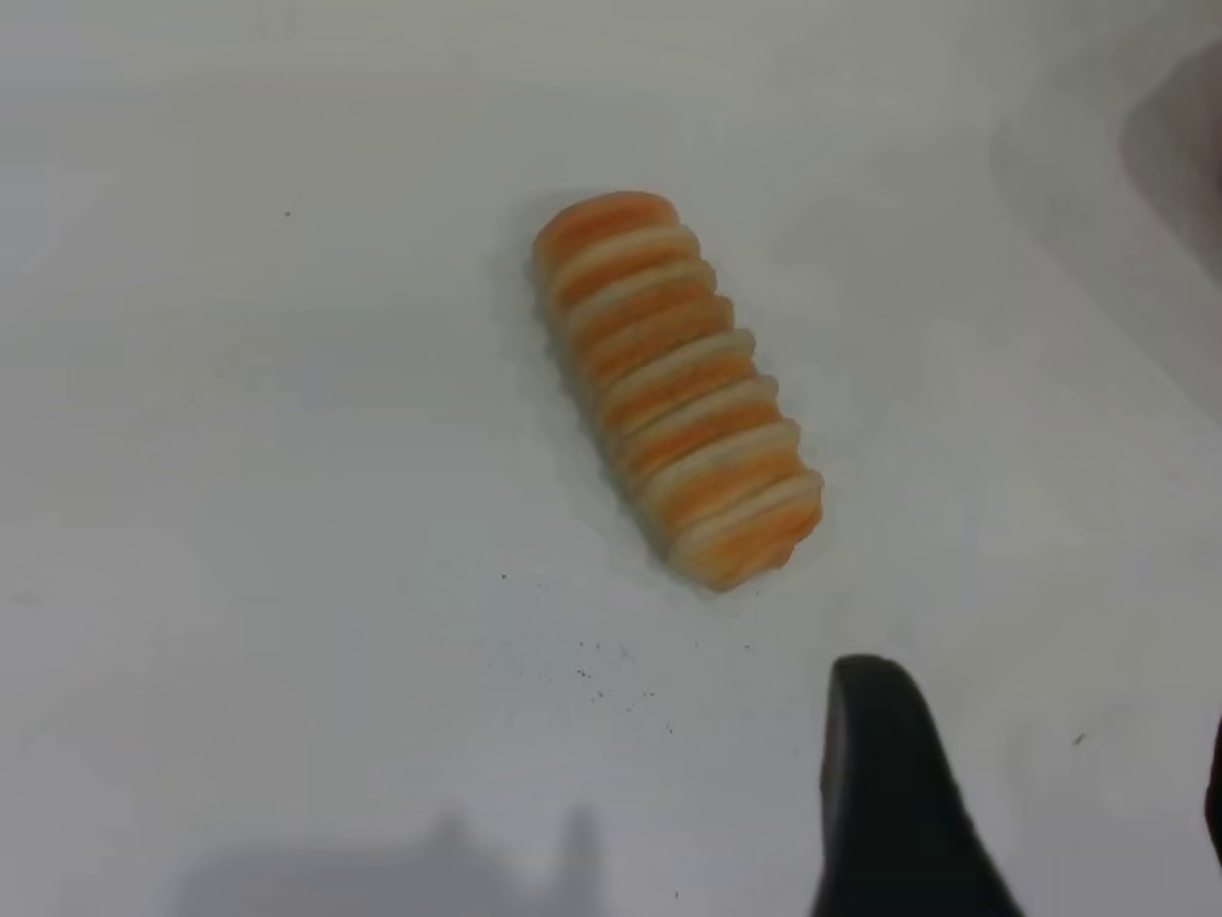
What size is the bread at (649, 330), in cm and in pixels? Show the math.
True size ≈ 12.7 cm
Endpoints: (587, 200), (765, 571)
Size in pixels = sqrt((765 - 587)^2 + (571 - 200)^2) = 411 px
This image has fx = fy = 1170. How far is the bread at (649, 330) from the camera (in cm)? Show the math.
Distance = focal length * true size / size in pixels = 1170 * 12.7 / 411 = 36.2 cm
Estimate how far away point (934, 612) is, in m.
0.383
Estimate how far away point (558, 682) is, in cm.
34.8
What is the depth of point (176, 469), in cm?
35.0
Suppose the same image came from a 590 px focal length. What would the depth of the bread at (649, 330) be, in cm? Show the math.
Distance = focal length * true size / size in pixels = 590 * 12.7 / 411 = 18.2 cm
